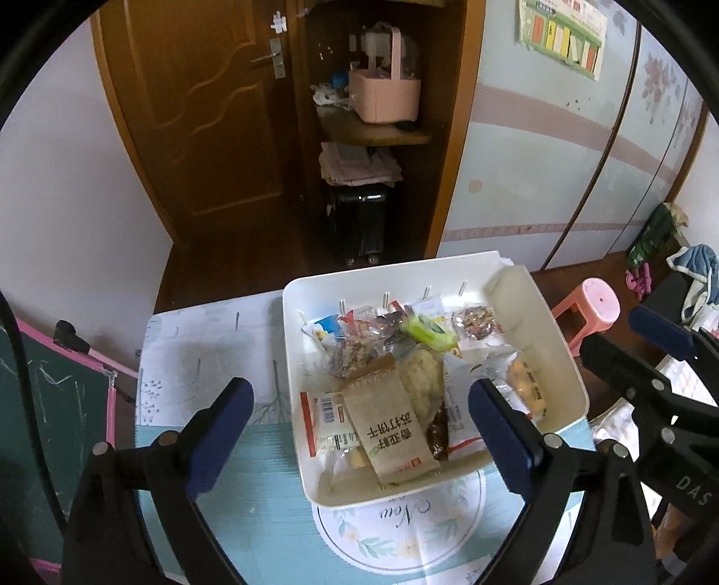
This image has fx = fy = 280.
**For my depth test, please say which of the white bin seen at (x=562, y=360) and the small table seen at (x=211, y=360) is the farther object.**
the small table

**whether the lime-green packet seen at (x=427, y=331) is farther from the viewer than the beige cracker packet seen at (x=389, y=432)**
yes

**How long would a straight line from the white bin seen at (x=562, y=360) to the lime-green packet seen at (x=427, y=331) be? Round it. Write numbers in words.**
seven inches

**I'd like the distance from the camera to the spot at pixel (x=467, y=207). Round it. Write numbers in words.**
thirty-three inches

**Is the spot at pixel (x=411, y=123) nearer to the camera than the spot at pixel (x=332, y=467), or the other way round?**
the spot at pixel (x=332, y=467)

